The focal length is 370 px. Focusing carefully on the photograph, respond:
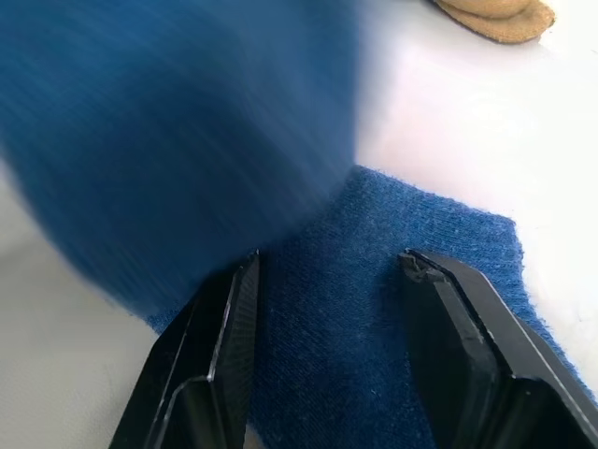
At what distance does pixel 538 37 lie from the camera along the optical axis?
8.79 inches

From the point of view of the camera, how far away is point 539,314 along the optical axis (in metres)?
0.113

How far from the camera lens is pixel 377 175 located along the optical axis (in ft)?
0.381

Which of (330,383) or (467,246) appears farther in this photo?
(467,246)

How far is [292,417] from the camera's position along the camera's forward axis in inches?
3.21

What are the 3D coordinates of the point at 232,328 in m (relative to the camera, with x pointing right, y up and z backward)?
(-0.011, -0.019, -0.067)

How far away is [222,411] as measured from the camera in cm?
6.2

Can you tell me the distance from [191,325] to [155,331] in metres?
0.015

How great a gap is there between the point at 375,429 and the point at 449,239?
0.190 feet

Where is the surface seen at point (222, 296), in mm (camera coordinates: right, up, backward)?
(-14, -14, -72)

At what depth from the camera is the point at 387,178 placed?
117 millimetres

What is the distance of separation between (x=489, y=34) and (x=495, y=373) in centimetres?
21.6

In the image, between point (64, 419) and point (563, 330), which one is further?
point (563, 330)

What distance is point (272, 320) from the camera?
91mm

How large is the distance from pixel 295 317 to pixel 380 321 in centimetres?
2.2

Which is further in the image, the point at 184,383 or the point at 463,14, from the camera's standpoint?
the point at 463,14

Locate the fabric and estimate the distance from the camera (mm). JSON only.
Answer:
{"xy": [374, 310], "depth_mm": 94}

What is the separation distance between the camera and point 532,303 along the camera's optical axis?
4.49 inches
